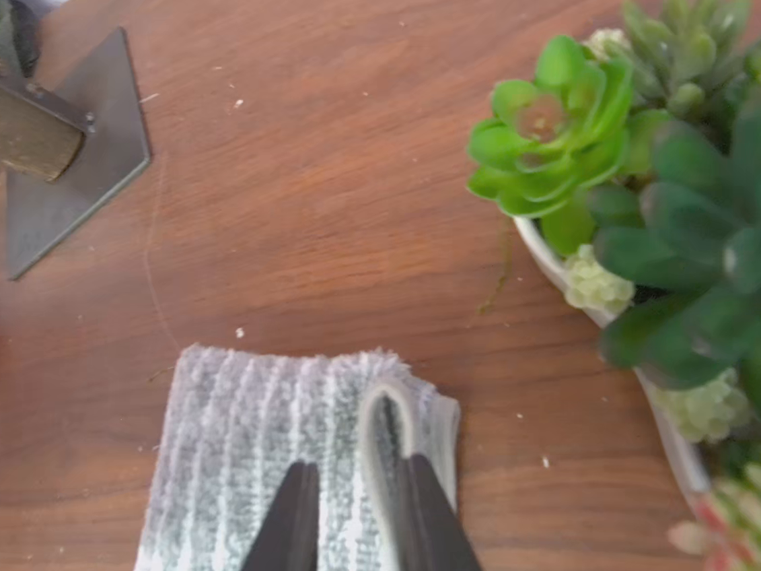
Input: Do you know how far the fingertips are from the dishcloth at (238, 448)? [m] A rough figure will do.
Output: 0.09 meters
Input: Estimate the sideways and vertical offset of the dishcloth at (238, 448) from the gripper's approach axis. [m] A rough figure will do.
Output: left 0.04 meters / down 0.06 meters
